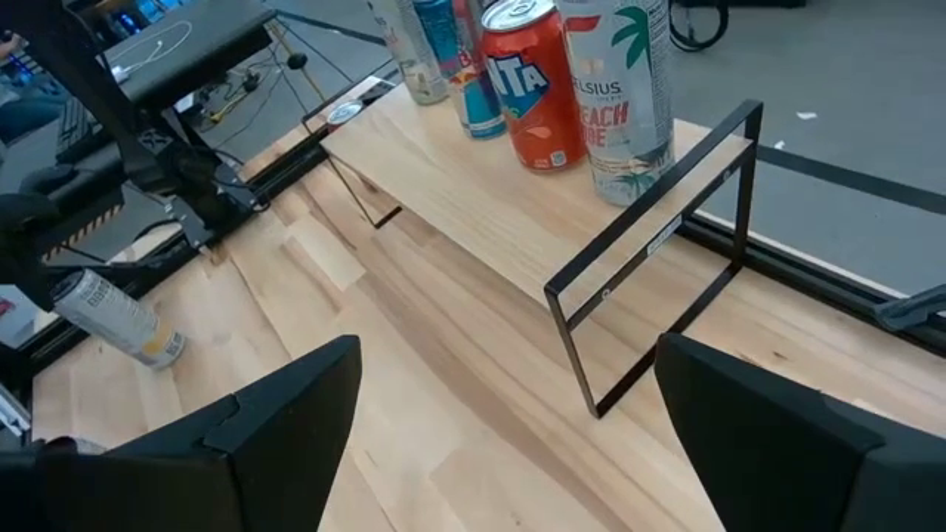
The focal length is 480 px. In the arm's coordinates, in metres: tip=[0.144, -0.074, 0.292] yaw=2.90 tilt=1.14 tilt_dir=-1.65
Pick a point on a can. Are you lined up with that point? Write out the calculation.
Can: pixel (615, 28)
Where the gripper would land, going straight down: below the picture
Gap right in the picture ≈ 0.059 m
Gap up in the picture ≈ 0.195 m
Picture right, in the arm's axes = (cos(yaw), sin(yaw)) = (cos(2.90), sin(2.90)) = (-0.971, 0.239)
Picture up, in the arm's axes = (-sin(yaw), cos(yaw)) = (-0.239, -0.971)
Move = gap right × picture right + gap up × picture up = 0.059 × (-0.971, 0.239) + 0.195 × (-0.239, -0.971) = (-0.104, -0.175) m
New position = tip + move = (0.144, -0.074) + (-0.104, -0.175) = (0.040, -0.249) m
Distance to move = √((-0.104)² + (-0.175)²) = 0.204 m
Lined up (within 0.02 m)? 0.204 ≥ 0.02, so no
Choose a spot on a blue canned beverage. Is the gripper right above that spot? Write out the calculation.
Blue canned beverage: pixel (475, 98)
Where the gripper would land, going straight down: below the picture
Gap right in the picture ≈ -0.044 m
Gap up in the picture ≈ 0.333 m
Picture right, in the arm's axes = (cos(yaw), sin(yaw)) = (cos(2.90), sin(2.90)) = (-0.971, 0.239)
Picture up, in the arm's axes = (-sin(yaw), cos(yaw)) = (-0.239, -0.971)
Move = gap right × picture right + gap up × picture up = -0.044 × (-0.971, 0.239) + 0.333 × (-0.239, -0.971) = (-0.037, -0.334) m
New position = tip + move = (0.144, -0.074) + (-0.037, -0.334) = (0.107, -0.408) m
Distance to move = √((-0.037)² + (-0.334)²) = 0.336 m
Lined up (within 0.02 m)? 0.336 ≥ 0.02, so no
